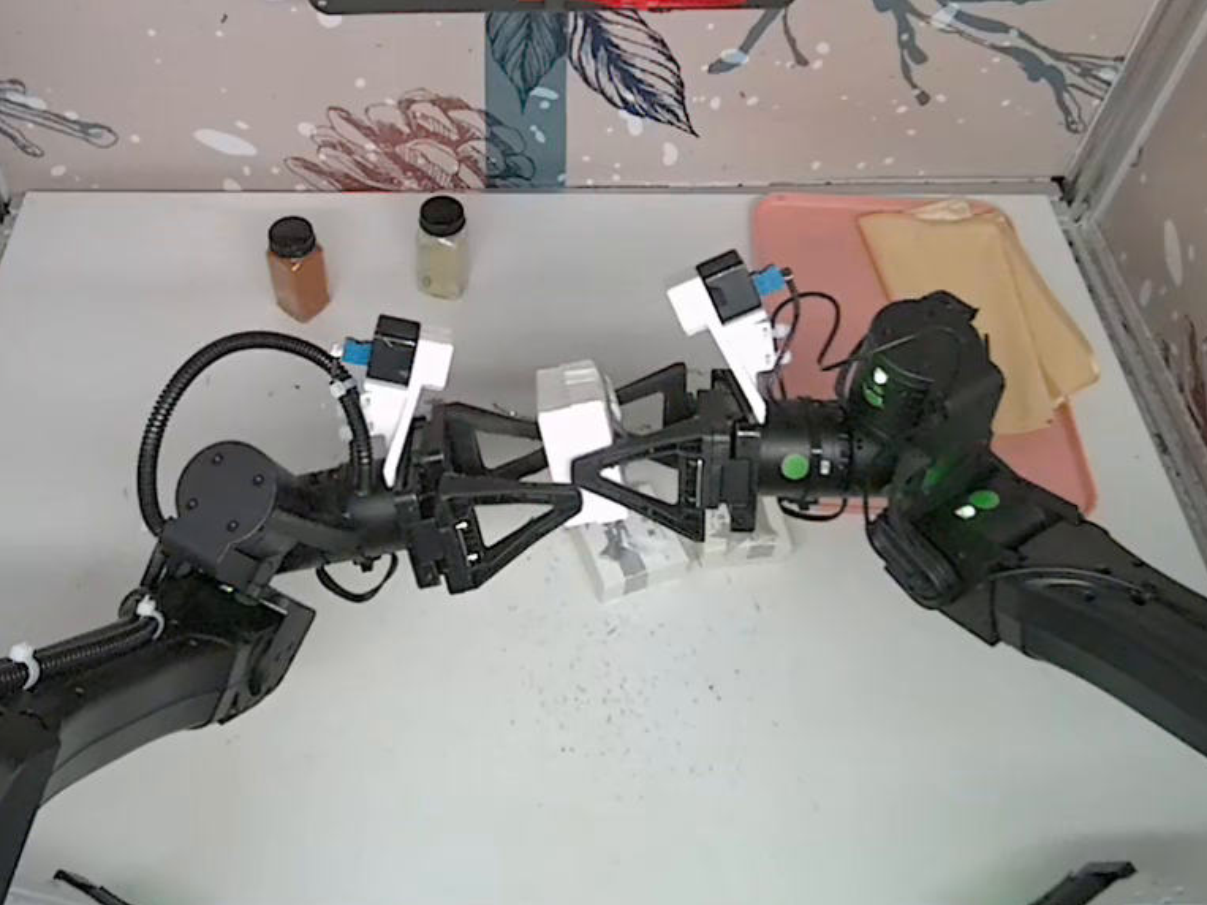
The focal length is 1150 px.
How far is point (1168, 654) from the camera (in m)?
0.51
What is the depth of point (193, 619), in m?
0.64
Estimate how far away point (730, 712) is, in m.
0.88
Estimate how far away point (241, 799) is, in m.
0.87
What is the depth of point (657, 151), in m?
1.24
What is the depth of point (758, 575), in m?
0.94
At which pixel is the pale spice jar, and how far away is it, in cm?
(442, 244), 108.7 cm
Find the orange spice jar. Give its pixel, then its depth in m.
(302, 279), 1.095 m
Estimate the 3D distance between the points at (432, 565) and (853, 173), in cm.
80.8
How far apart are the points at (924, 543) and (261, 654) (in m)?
0.37
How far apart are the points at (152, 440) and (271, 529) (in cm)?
8.1
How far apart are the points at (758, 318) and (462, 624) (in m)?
0.41
